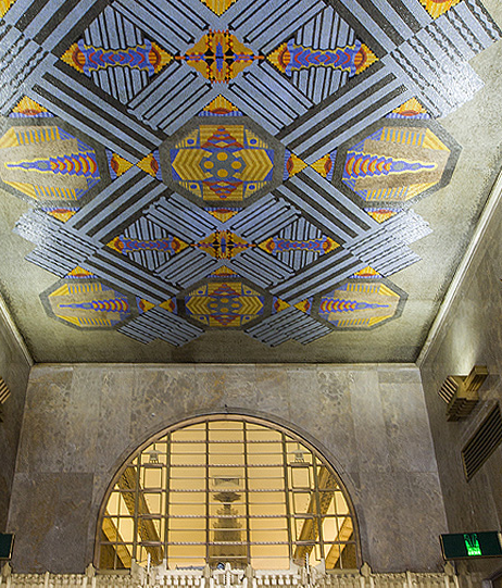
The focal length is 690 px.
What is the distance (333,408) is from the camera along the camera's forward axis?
9750 mm

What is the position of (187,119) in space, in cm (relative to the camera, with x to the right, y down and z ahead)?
(-55, -152, 590)

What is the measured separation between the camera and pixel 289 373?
32.8 ft

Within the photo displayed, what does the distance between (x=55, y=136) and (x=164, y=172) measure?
41.6 inches

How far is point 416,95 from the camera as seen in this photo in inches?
225

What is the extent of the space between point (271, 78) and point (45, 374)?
235 inches

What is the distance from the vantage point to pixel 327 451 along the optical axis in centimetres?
946

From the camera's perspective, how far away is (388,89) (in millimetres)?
5671

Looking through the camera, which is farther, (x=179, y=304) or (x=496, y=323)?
(x=179, y=304)

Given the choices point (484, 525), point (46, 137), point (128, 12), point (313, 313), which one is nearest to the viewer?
point (128, 12)

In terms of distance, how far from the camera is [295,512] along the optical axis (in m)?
9.13

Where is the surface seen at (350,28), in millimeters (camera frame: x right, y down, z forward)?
(755, -2018, 5177)

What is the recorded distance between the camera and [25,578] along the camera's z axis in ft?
27.3

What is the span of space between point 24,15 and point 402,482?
7.15m

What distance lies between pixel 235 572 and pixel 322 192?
465 cm

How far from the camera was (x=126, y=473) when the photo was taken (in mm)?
9280

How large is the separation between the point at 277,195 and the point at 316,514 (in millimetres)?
4441

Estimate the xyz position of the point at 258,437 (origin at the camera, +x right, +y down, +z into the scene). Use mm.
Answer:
(87, 1935, 9667)

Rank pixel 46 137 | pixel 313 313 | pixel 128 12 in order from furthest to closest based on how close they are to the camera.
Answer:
pixel 313 313 > pixel 46 137 > pixel 128 12

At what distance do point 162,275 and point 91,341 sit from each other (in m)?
1.98

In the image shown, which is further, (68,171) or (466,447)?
(466,447)

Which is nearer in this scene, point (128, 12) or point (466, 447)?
point (128, 12)

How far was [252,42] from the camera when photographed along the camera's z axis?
5261mm
